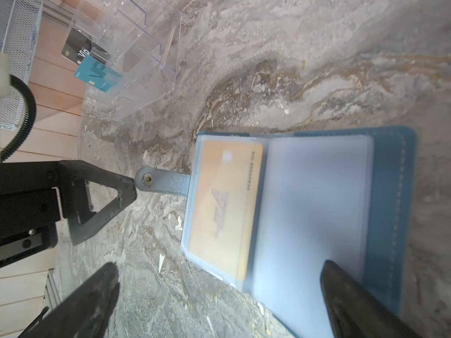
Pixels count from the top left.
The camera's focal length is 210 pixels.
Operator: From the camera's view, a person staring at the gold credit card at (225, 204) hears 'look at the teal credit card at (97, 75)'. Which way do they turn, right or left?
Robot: Left.
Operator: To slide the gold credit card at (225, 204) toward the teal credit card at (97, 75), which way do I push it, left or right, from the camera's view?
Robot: Left.
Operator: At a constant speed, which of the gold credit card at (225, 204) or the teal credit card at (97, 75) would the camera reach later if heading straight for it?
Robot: The teal credit card.
